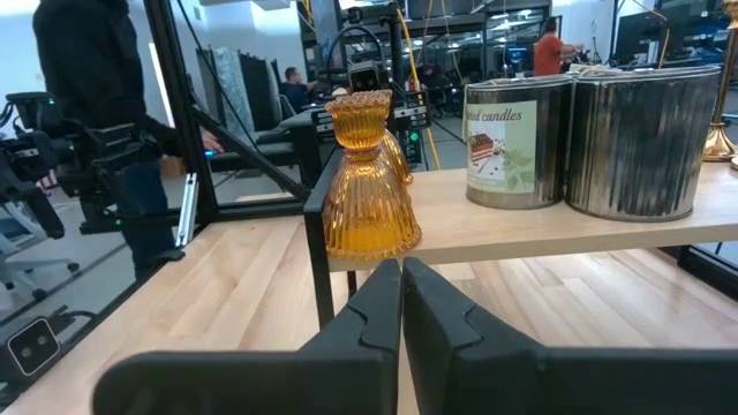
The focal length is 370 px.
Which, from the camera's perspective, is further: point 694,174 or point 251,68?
point 251,68

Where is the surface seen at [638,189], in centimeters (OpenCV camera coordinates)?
(17.2, -1.3, 23.4)

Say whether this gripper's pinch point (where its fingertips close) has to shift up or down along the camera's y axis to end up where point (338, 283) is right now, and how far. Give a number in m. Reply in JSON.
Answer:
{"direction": "down", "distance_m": 0.078}

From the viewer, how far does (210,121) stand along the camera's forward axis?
2.327ft

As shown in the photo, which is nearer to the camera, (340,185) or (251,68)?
(340,185)

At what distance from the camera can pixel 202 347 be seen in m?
0.40

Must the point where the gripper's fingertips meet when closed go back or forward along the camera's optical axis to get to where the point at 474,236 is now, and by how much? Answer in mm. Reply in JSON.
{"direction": "forward", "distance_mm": 136}

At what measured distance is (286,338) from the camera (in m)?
0.40

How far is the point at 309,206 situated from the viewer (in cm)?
22.9

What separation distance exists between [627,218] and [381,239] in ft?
0.53

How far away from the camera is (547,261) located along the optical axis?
0.49m

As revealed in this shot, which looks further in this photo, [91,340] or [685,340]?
[91,340]

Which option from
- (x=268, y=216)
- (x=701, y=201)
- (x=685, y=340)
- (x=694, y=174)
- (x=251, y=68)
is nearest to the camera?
(x=694, y=174)

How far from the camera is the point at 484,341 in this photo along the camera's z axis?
0.06 m

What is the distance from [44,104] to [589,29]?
4531 millimetres

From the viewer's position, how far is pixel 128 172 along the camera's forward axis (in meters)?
0.84

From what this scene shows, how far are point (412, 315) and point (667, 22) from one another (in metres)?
4.66

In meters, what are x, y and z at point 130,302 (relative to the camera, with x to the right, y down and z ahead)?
(-0.317, 0.125, 0.500)

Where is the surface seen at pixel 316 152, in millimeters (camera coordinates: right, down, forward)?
(-144, -166, 1092)

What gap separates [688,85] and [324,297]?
249mm

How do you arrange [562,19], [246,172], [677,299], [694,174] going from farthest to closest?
1. [562,19]
2. [246,172]
3. [677,299]
4. [694,174]

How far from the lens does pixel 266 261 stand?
0.58 m

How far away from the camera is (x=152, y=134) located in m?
0.95

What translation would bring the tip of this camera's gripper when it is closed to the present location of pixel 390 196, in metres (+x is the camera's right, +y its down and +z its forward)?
(0.005, -0.027, 0.122)

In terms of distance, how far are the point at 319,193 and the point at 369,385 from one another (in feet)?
0.73

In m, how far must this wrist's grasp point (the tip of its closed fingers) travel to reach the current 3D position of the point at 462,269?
0.41

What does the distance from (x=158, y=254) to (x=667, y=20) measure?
4.56 metres
